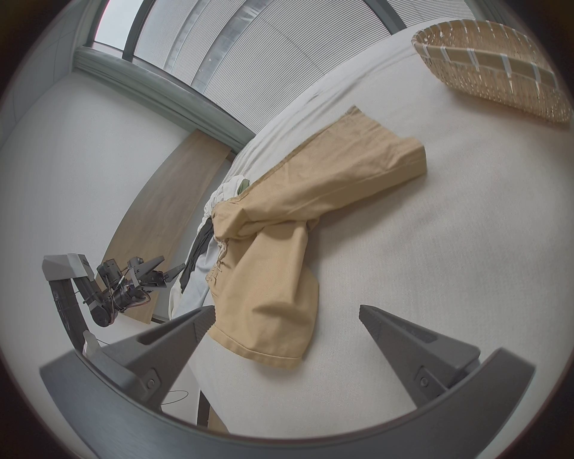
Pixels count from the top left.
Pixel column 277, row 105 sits 99.6 cm from the camera.
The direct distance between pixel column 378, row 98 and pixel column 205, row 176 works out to 121.3 cm.
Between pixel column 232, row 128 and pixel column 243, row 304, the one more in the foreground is pixel column 243, row 304.
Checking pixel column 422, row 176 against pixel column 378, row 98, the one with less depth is pixel column 422, row 176.
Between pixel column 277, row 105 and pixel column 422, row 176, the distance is 128.6 cm.
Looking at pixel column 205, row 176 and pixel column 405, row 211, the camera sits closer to pixel column 405, row 211.
